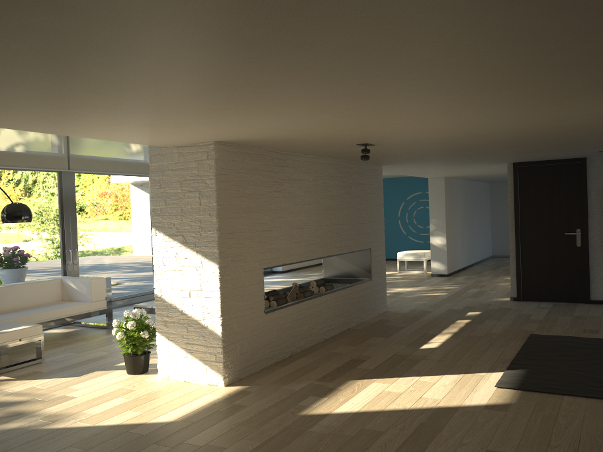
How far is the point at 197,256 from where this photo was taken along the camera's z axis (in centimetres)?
473

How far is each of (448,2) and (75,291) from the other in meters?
6.52

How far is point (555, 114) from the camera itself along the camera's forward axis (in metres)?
3.97

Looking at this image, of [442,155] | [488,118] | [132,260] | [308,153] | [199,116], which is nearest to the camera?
[199,116]

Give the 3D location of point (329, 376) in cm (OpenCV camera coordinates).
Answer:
(24, 124, 487)

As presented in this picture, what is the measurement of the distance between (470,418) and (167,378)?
249cm

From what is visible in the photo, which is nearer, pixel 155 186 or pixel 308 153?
pixel 155 186

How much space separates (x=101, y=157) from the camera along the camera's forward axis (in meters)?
8.78

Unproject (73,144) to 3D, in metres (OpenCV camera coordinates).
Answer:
(-3.27, -1.16, 8.32)

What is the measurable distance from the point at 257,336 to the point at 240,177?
1.38 meters

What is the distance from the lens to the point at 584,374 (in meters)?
4.64

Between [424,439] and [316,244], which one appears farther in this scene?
[316,244]

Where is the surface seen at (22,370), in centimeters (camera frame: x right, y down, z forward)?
(-259, 134, 539)

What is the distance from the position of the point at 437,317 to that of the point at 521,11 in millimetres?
5848

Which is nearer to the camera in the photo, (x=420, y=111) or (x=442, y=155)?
(x=420, y=111)

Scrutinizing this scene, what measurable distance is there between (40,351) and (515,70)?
5.01 meters

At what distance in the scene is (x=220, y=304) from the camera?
4.64 meters

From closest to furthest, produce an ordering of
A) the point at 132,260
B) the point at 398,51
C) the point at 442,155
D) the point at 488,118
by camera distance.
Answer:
the point at 398,51
the point at 488,118
the point at 442,155
the point at 132,260

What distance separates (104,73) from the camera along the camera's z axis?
2344mm

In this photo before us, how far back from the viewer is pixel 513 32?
203 cm

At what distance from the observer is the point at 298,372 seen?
5.00 m

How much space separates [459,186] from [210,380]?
9.06 meters

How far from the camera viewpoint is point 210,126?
384 cm
